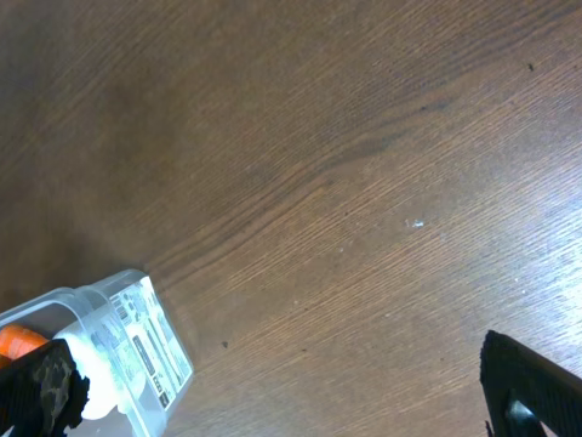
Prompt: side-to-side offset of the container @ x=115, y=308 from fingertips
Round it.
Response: left by 4 inches

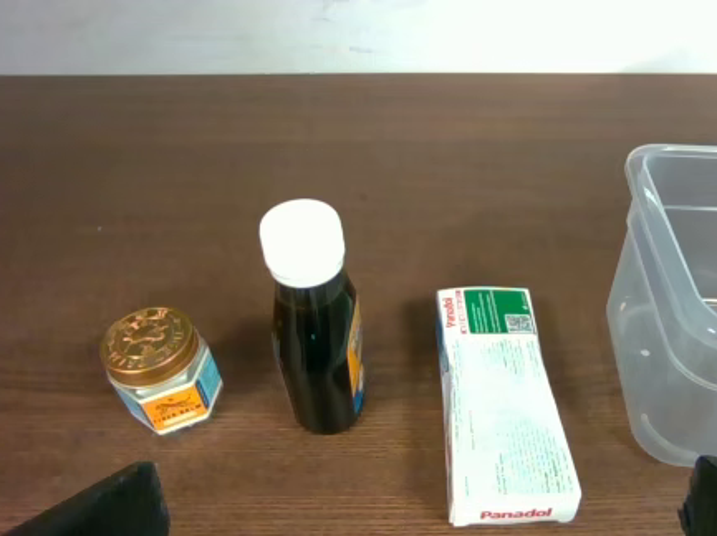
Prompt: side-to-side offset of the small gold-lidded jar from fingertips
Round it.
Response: left by 5 inches

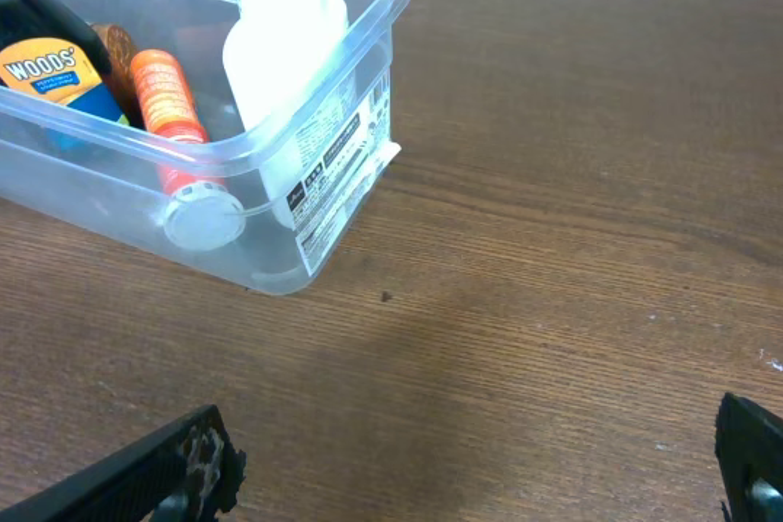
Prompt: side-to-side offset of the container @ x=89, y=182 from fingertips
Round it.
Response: left by 6 inches

